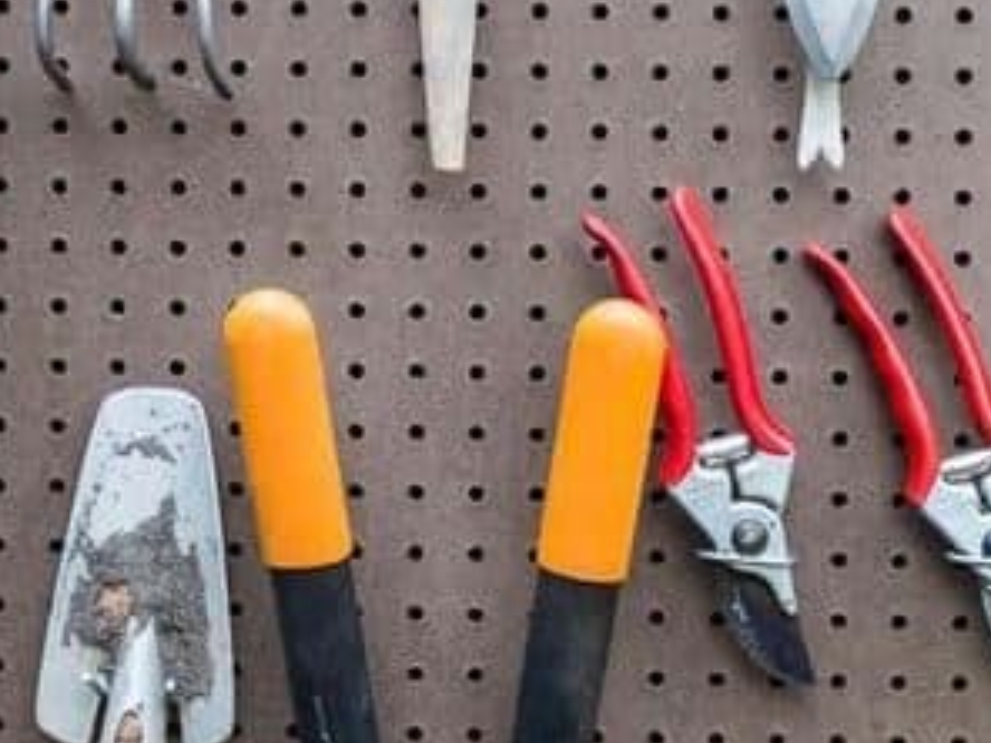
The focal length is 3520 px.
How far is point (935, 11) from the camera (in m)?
1.49
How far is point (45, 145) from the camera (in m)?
1.51
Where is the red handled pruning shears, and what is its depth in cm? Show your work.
Location: (724, 460)
Edge pixels: (671, 195), (785, 677)
Apparent size = √((785 - 671)² + (677 - 195)²) = 495 px
True size ≈ 20.7 cm
Depth = focal length × true size / apparent size = 3520 × 20.7 / 495 = 147.2 cm
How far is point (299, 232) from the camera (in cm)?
150.6
